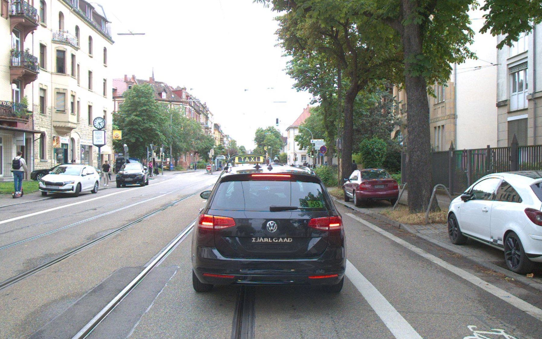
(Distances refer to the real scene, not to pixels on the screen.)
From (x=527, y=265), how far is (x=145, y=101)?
72.8 m

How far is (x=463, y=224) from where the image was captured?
965 cm

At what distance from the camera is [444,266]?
7.83 meters

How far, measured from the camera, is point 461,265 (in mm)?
7984

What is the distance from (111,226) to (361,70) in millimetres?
17213

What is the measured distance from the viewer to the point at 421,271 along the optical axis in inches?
291

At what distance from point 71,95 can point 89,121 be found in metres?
8.25

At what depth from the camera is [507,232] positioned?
7.81 meters

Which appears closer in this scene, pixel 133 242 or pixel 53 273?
pixel 53 273

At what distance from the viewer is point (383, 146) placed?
36.6 metres

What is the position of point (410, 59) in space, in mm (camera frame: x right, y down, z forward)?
(3853, -2891, 13546)

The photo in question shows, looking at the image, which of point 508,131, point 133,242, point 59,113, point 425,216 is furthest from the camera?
point 59,113

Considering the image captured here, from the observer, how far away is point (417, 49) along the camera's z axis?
13680 mm

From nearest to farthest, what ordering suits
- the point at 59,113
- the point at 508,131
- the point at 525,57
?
the point at 525,57, the point at 508,131, the point at 59,113

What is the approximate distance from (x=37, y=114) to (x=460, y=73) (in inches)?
1301

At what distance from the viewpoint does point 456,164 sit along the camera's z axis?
21876mm

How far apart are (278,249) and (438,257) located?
479 cm

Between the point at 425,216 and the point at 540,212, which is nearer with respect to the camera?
the point at 540,212

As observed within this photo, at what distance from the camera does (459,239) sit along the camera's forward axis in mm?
9923

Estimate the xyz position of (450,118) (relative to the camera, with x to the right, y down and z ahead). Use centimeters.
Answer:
(1368, -367, 3725)

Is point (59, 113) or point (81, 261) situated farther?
point (59, 113)

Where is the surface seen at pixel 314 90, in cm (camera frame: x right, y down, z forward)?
(301, -522, 3398)

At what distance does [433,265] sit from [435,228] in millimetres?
4345
